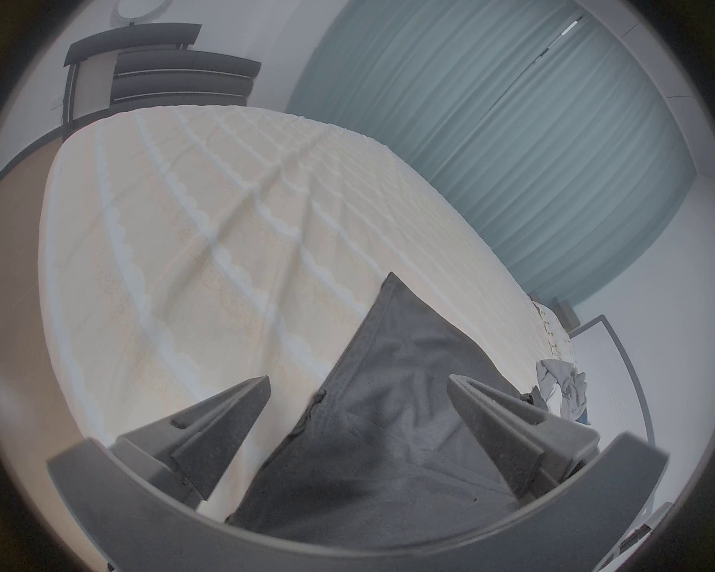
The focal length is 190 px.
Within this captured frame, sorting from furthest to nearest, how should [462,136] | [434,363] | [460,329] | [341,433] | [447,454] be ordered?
[462,136], [460,329], [434,363], [447,454], [341,433]

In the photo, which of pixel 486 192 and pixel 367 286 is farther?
pixel 486 192

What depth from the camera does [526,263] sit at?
1.24 meters

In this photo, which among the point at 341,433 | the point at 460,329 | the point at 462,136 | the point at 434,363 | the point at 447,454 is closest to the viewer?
the point at 341,433

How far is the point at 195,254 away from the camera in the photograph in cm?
13.1

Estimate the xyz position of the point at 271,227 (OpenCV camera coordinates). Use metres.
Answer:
(-0.092, -0.064, 0.195)

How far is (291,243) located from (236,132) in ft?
0.99

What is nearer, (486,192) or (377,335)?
(377,335)

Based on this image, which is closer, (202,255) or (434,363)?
(202,255)

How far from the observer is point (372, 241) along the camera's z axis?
29.0 cm

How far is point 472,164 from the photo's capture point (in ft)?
3.72

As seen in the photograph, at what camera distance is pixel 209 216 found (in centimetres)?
15.6

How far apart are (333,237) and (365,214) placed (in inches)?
4.58

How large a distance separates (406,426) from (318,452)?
82 millimetres

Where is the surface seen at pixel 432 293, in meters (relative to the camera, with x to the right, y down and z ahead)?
(0.126, 0.012, 0.308)

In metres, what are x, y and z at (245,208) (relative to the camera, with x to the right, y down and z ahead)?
(-0.120, -0.084, 0.185)

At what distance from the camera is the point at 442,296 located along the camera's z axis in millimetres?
320

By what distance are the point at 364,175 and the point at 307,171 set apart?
0.671 feet

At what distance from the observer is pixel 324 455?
105 millimetres

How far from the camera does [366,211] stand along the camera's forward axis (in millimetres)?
338

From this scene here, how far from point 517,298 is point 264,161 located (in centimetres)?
108.7

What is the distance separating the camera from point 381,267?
26.8 centimetres

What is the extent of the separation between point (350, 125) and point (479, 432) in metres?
1.96
